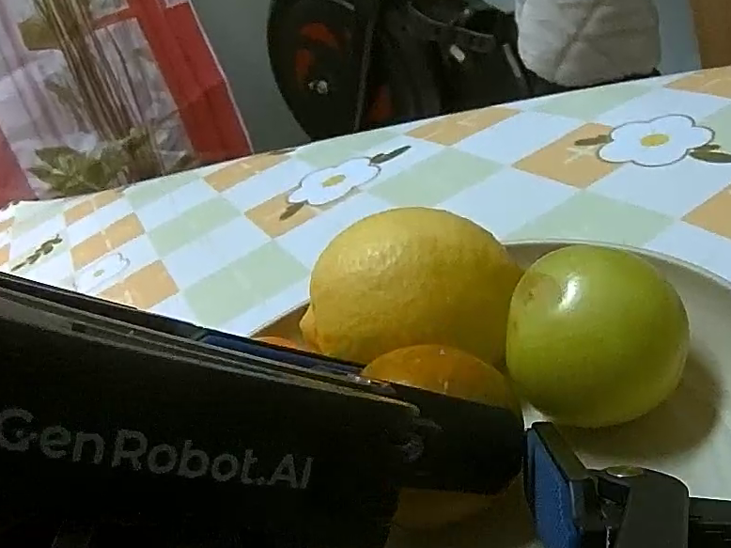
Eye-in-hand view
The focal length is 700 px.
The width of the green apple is 45 mm.
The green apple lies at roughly 158 mm from the camera.
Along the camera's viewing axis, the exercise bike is 1200 mm out.
